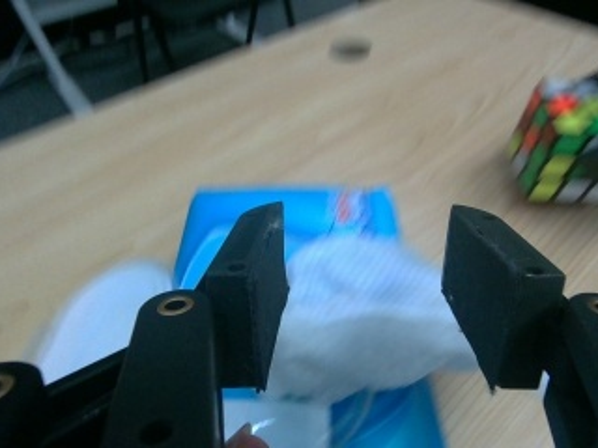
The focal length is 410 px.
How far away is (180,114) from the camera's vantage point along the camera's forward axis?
0.406m

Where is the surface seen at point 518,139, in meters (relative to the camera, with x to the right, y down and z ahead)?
(0.157, -0.061, 0.278)

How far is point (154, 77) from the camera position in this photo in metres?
1.504

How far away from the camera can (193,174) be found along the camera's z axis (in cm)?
34.4

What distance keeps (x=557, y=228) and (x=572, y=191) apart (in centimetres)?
3.4

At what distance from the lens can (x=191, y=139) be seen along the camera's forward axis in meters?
0.378

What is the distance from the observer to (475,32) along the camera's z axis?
0.482 meters

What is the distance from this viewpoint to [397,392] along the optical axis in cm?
16.0

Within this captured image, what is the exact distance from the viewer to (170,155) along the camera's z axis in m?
0.363

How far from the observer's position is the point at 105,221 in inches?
12.43

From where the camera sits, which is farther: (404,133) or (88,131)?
(88,131)

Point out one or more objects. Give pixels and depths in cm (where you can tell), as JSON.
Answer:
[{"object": "wipe", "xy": [372, 299]}, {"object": "pack", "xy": [213, 217], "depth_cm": 21.9}]

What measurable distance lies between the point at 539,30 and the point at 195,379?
58.6cm

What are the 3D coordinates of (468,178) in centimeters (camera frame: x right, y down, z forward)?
(13.6, -3.7, 31.6)

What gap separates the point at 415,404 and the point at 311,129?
0.884 feet

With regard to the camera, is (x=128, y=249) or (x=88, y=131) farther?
(x=88, y=131)

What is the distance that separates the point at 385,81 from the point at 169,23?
77.3cm

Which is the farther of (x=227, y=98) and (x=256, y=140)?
(x=227, y=98)
